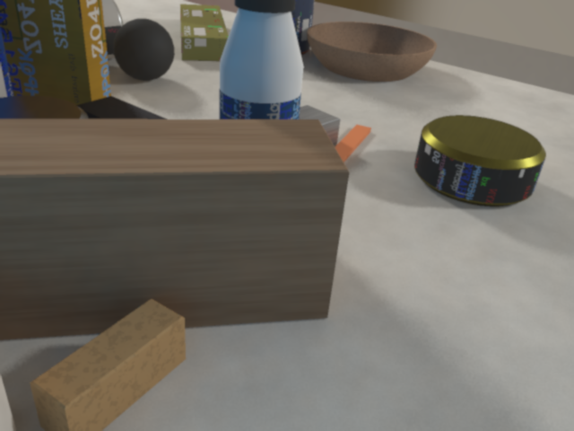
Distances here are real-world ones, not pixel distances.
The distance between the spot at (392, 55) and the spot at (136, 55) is 248 mm.
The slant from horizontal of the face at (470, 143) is 0°.
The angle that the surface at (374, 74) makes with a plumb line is 42°.
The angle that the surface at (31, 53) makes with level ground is 90°.
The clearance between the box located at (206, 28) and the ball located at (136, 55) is 46 mm.
